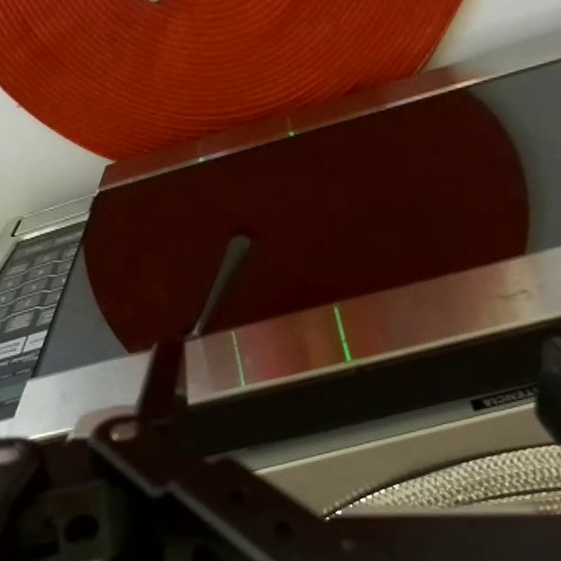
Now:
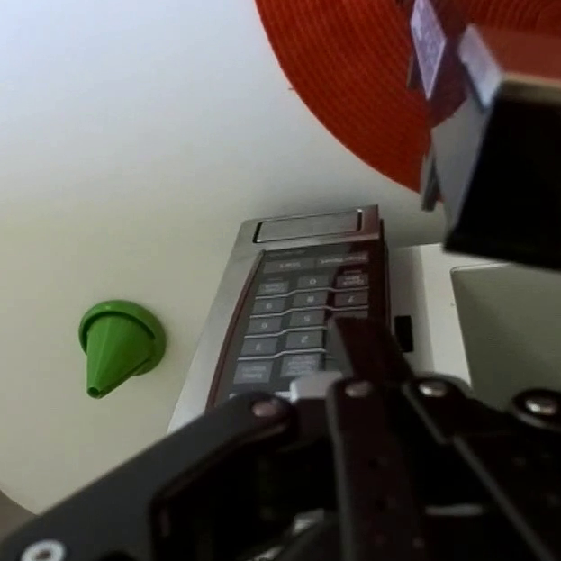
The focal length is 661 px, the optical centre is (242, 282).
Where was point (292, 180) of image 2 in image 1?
[45, 179]
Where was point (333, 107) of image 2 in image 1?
[57, 114]
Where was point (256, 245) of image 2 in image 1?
[13, 238]
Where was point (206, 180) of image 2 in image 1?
out of view
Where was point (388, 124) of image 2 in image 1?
[105, 120]
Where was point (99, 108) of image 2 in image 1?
out of view
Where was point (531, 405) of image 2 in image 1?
on the gripper
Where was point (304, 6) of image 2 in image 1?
[5, 39]
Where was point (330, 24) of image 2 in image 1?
[30, 50]
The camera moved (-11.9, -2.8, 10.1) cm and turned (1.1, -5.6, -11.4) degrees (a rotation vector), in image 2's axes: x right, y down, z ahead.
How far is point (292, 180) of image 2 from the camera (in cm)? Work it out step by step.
Match in image 1: (45, 179)
Lens distortion: small
With the camera's turn undone = (45, 179) rotated by (-1.1, 5.6, 11.4) degrees = (136, 164)
Disparity in x = 136 − 292 = -156 px
Pixels from centre = 136 − 242 = -106 px
Depth = (focal length × move right − pixels from centre × move ahead) / disparity = (661 × (-11.9) − (-106) × 10.1) / (-156) = (-7865.9 − (-1070.6)) / (-156) = -6795.3 / (-156) = 43.6 cm
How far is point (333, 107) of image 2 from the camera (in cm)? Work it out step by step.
Match in image 1: (57, 114)
Lens distortion: small
With the camera's turn undone = (57, 114) rotated by (-1.1, 5.6, 11.4) degrees = (160, 104)
Disparity in x = 160 − 333 = -173 px
Pixels from centre = 160 − 242 = -82 px
Depth = (focal length × move right − pixels from centre × move ahead) / disparity = (661 × (-11.9) − (-82) × 10.1) / (-173) = (-7865.9 − (-828.2)) / (-173) = -7037.7 / (-173) = 40.7 cm
